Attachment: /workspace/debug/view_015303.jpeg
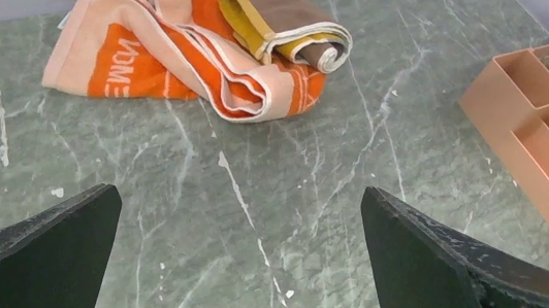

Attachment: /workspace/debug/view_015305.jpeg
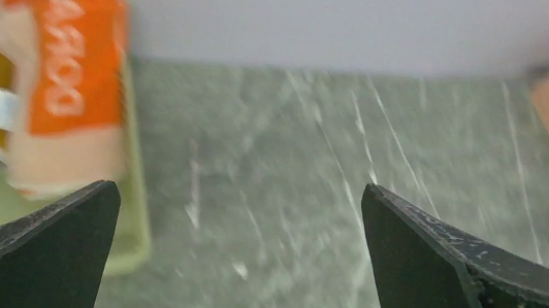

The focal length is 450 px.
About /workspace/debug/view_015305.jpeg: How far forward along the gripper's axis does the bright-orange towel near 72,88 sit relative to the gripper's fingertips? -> about 20.2 cm
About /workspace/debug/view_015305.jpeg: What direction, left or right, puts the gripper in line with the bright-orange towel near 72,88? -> left
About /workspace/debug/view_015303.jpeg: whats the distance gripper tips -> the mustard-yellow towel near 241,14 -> about 43.8 cm
